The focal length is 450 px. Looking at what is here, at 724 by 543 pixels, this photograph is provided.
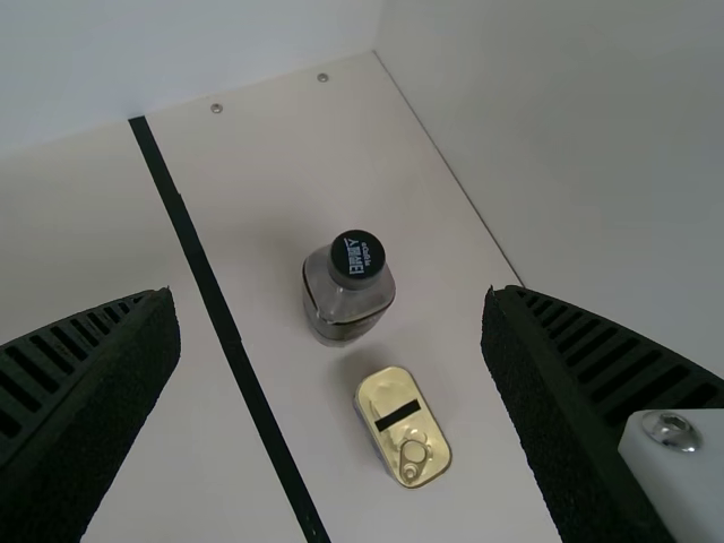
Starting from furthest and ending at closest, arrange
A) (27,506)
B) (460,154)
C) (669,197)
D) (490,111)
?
1. (460,154)
2. (490,111)
3. (669,197)
4. (27,506)

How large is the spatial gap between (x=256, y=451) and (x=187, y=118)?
0.379m

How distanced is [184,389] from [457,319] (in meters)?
0.281

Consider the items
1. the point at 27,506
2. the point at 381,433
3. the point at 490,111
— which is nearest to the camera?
the point at 27,506

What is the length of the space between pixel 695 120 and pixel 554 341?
0.282 metres

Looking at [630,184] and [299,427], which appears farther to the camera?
[299,427]

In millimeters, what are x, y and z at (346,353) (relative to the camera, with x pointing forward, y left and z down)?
(447, 16, 83)

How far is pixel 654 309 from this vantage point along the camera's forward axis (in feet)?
1.194

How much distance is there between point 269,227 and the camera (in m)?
0.483

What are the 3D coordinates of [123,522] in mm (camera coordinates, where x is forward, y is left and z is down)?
(367, 200, 210)

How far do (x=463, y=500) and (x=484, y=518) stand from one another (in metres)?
0.025

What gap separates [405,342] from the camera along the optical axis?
0.459 meters

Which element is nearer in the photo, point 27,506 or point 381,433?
point 27,506

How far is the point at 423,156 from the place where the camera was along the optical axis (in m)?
0.547

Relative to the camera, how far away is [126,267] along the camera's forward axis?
1.460ft

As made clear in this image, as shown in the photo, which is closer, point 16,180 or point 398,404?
point 398,404

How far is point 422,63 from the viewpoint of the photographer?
51.5 cm

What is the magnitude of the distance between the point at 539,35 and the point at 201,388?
1.395 ft

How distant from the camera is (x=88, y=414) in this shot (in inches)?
2.93

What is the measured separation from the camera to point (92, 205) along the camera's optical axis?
46.3cm

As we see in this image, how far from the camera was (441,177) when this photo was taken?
0.540 meters

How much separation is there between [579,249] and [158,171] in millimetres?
443

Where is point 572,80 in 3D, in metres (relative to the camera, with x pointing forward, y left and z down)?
(0.348, -0.166, -0.150)
